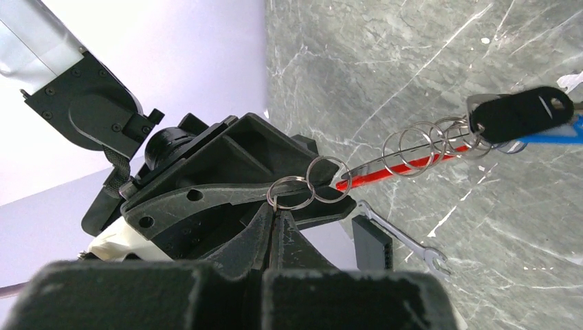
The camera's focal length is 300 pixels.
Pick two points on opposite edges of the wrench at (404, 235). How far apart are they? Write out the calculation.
Physical span ≈ 20.7 cm
Edges: (363, 200), (449, 273)
Span in the image = √((449 - 363)² + (273 - 200)²) = 113 px
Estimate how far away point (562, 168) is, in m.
0.27
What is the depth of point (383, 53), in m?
0.42
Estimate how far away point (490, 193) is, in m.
0.35
